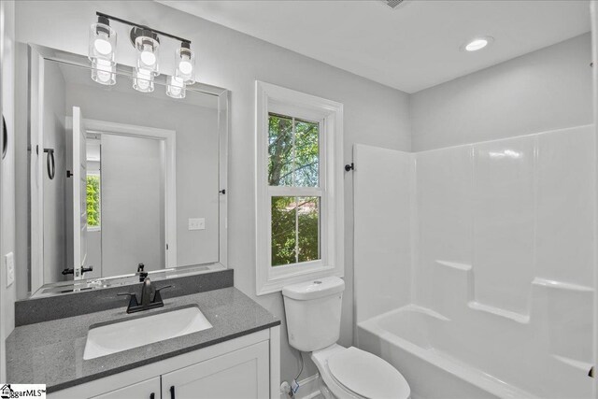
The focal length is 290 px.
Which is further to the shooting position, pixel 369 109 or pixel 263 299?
pixel 369 109

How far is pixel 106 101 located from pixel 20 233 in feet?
2.32

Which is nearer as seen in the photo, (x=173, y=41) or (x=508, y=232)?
(x=173, y=41)

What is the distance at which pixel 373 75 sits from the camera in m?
2.45

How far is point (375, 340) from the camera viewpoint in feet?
7.06

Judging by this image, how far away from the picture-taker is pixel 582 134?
179 centimetres

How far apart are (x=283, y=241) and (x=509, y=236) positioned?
1657mm

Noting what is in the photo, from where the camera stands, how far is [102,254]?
1.44m

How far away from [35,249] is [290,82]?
1.71 metres

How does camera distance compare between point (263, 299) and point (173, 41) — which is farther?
point (263, 299)

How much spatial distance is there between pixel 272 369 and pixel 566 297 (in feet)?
6.28

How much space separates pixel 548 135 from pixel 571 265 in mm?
863

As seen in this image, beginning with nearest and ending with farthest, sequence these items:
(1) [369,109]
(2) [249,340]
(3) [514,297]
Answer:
(2) [249,340] < (3) [514,297] < (1) [369,109]

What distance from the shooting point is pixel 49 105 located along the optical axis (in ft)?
4.27

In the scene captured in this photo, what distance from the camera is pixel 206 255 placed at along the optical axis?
1.72 m

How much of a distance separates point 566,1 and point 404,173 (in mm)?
1487

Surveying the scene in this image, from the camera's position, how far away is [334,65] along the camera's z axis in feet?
7.47

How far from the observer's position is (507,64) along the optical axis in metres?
2.21

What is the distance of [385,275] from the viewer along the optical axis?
2521 millimetres

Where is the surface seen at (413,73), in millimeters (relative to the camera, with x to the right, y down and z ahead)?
(970, -1069, 2432)

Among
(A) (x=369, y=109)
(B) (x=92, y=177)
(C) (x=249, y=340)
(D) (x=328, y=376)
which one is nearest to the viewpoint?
(C) (x=249, y=340)

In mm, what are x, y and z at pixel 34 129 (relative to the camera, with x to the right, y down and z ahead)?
(-1163, -308, 1260)

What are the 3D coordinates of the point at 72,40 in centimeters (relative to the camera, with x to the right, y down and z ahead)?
(-106, -75, 135)
